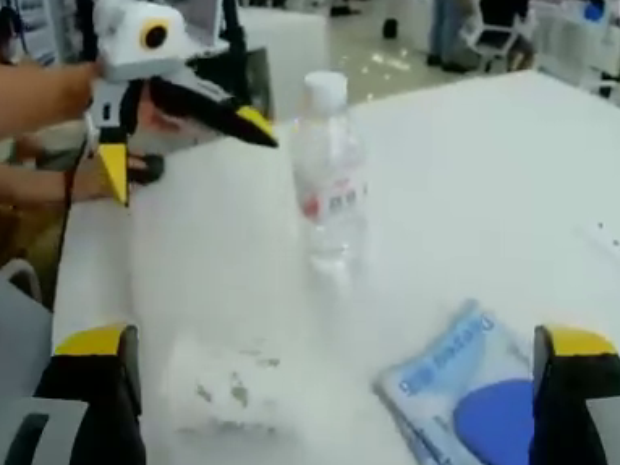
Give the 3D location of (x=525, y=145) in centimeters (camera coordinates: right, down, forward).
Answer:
(35.1, -13.3, 46.8)

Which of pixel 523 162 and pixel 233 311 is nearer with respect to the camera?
pixel 233 311

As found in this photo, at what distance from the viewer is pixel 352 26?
4573 millimetres

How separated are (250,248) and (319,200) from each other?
12.5 centimetres

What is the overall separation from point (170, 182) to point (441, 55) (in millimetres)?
3462

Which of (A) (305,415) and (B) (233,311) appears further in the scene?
(B) (233,311)

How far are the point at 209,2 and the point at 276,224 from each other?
456 millimetres

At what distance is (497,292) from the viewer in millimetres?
278

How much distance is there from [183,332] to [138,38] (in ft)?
0.827

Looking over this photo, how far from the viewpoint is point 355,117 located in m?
0.583

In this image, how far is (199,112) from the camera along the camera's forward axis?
11.35 inches

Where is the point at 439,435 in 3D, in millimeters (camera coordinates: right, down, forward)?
(82, 139, 189)

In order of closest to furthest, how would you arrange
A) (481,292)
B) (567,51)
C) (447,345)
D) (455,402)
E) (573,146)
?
(455,402) → (447,345) → (481,292) → (573,146) → (567,51)

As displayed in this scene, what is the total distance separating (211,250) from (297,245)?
0.093 meters

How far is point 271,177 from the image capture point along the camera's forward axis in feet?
1.490

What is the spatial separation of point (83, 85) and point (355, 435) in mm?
392

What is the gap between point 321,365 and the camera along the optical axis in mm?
252

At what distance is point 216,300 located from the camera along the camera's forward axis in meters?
0.307

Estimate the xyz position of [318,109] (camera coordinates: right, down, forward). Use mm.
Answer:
(5, -85, 227)

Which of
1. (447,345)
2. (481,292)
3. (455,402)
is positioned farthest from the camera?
(481,292)

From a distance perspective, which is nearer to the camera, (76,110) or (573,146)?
(76,110)

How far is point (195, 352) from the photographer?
0.195m

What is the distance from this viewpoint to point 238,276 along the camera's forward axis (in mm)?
328
